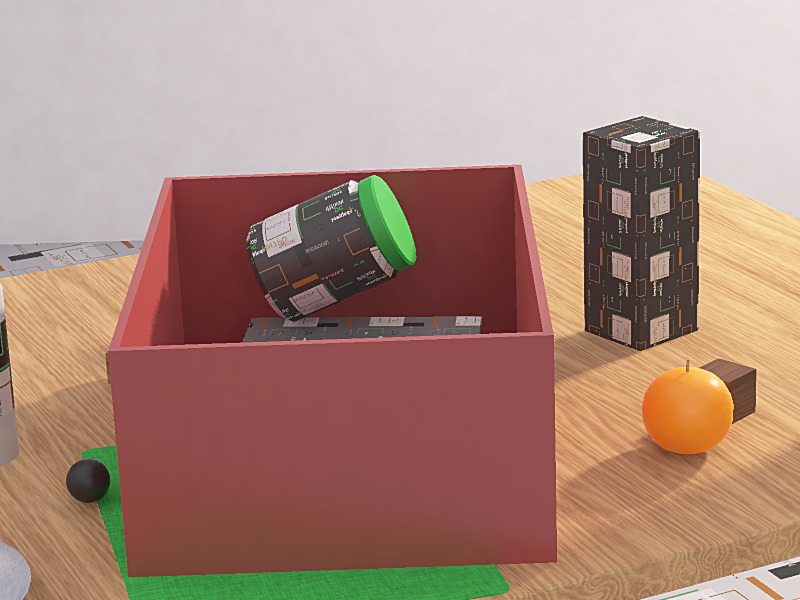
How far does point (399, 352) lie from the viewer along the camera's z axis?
4.931 feet

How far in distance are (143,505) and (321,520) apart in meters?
0.123

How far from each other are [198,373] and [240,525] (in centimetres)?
11.6

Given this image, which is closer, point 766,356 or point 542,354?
point 542,354

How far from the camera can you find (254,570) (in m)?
1.559

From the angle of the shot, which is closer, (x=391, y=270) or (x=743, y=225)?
(x=391, y=270)

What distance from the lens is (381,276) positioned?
5.844 feet

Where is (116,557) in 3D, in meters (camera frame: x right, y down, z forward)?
(-0.202, 0.183, 1.590)

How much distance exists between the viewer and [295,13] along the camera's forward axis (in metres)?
4.305

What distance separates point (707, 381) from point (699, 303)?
1.121ft

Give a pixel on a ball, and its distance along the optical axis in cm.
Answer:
(88, 480), 166.0 cm

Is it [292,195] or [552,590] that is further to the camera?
[292,195]

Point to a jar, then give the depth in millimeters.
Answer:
[330,248], 1765 millimeters

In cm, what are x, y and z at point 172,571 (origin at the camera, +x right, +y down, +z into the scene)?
(-15.9, 19.0, 155.9)

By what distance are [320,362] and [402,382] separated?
0.188 ft

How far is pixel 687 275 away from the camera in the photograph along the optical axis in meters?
1.942

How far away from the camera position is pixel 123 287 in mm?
2134

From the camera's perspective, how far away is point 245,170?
4415 mm

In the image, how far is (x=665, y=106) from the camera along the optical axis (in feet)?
14.291
